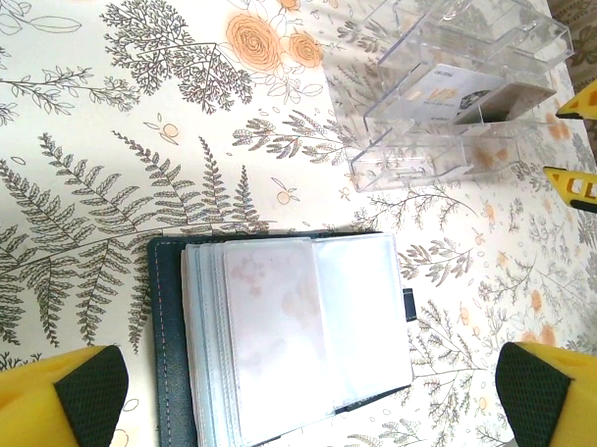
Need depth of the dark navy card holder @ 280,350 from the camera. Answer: 192 millimeters.
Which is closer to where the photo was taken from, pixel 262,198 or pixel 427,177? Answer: Pixel 262,198.
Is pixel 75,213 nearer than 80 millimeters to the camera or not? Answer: No.
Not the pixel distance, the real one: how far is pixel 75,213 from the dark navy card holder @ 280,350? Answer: 114 millimeters.
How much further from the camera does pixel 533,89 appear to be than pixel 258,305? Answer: 107 millimeters.
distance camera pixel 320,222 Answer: 243 millimeters.
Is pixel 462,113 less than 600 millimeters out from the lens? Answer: Yes.
